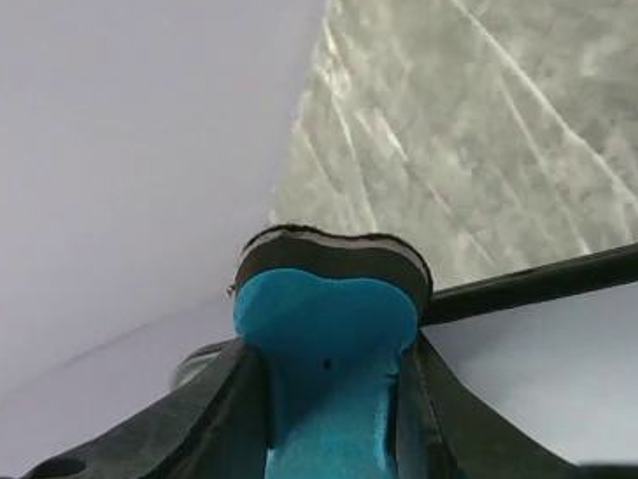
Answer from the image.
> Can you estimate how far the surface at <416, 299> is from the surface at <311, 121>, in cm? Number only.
31
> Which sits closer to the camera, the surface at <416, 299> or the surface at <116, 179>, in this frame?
surface at <416, 299>
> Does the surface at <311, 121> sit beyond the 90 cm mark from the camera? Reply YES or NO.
NO
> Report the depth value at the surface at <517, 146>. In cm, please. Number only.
26
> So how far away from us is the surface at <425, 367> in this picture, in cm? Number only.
12
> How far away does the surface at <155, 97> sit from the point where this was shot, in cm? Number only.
37
